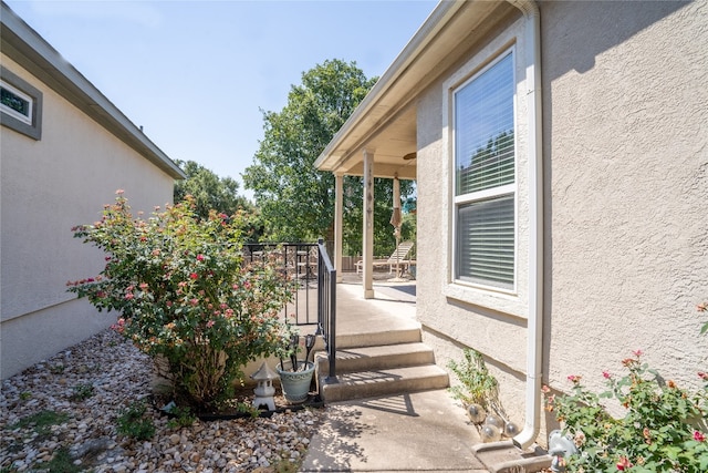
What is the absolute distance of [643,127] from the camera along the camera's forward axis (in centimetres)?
182

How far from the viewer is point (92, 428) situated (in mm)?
2736

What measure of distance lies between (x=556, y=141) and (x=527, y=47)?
0.78 m

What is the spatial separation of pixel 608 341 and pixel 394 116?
3743 millimetres

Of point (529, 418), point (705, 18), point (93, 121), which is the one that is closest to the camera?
point (705, 18)

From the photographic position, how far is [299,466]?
2.30 m

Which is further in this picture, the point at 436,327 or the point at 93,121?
the point at 93,121

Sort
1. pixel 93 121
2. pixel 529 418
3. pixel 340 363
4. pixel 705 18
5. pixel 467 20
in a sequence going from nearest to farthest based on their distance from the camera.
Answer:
1. pixel 705 18
2. pixel 529 418
3. pixel 467 20
4. pixel 340 363
5. pixel 93 121

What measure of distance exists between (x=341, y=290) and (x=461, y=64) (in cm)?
471

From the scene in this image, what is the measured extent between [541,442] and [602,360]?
2.81ft

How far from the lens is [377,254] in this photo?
56.1 feet

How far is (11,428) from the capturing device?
2705mm

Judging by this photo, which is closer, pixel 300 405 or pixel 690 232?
pixel 690 232

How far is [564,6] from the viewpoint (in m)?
2.30

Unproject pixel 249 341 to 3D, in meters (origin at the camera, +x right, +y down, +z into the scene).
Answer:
(-0.94, 0.94, 3.03)

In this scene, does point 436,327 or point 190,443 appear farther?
point 436,327

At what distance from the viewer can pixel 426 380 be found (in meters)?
3.42

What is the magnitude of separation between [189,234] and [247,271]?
63 cm

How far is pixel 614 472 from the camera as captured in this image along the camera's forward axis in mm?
1502

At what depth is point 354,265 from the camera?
13.8 m

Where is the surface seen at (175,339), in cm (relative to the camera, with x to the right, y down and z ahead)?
(-137, 79, 259)

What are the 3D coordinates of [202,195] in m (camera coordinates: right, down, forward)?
(-10.00, -2.71, 22.38)

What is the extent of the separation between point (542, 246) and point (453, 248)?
1074 mm
